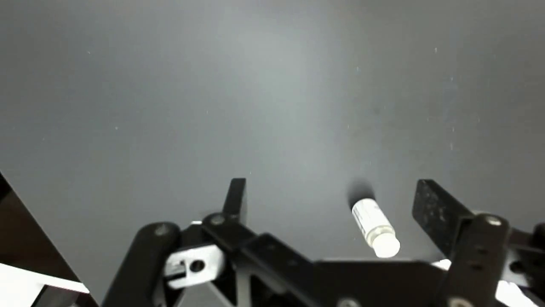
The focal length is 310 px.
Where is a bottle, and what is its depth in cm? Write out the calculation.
Pixel: (373, 223)
Opposite edges: (358, 201), (393, 256)
Span in pixels = sqrt((393 - 358)^2 + (256 - 201)^2) = 65 px
Physical span: about 11.5 cm
Distance from the camera = focal length * physical span / span in pixels = 310 * 11.5 / 65 = 54.8 cm
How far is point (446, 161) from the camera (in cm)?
57.8
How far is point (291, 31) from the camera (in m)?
0.440
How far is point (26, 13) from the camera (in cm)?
39.5
